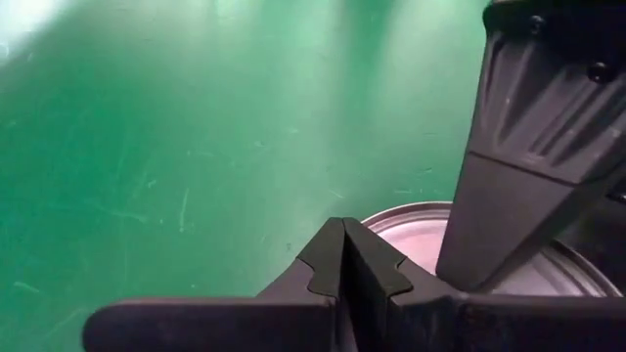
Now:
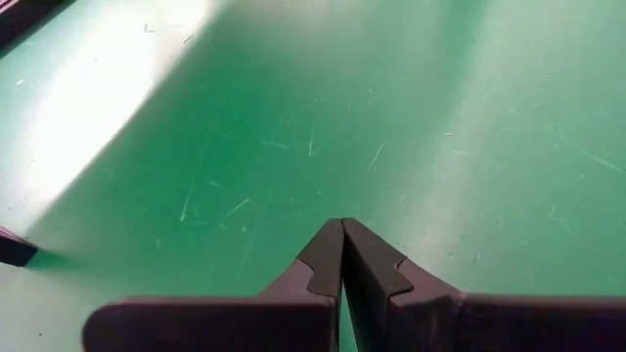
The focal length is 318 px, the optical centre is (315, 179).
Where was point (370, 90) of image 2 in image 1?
[272, 81]
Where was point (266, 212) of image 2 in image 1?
[118, 265]
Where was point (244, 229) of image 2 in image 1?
[75, 299]
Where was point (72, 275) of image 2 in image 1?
out of view
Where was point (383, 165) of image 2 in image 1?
[295, 183]
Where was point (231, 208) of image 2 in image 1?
[52, 264]
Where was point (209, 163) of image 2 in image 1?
[12, 186]
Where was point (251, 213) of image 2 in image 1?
[91, 269]
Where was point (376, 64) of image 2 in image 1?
[278, 48]
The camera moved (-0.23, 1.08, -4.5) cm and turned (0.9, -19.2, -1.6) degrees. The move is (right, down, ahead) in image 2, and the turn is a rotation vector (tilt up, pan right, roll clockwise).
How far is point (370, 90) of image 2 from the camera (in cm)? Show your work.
In image 1: (272, 81)
Lens distortion: small
Without the rotation = (272, 81) rotated by (-0.9, 19.2, 1.6) degrees = (382, 86)
Disparity in x = 382 - 370 = 12 px
Pixels from centre = 382 - 315 = 67 px
Depth = (focal length · move right - pixels from centre · move ahead) / disparity = (318 · (-0.23) - 67 · (-4.5)) / 12 = (-73.14 - (-301.5)) / 12 = 228.36 / 12 = 19.0 cm
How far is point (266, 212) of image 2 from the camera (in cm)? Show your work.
In image 1: (118, 265)
Lens distortion: small
Without the rotation = (118, 265) rotated by (-0.9, 19.2, 1.6) degrees = (242, 255)
Disparity in y = 255 - 212 = 43 px
Pixels from centre = 255 - 179 = 76 px
Depth = (focal length · move down - pixels from centre · move ahead) / disparity = (318 · 1.08 - 76 · (-4.5)) / 43 = (343.44 - (-342)) / 43 = 685.44 / 43 = 15.9 cm
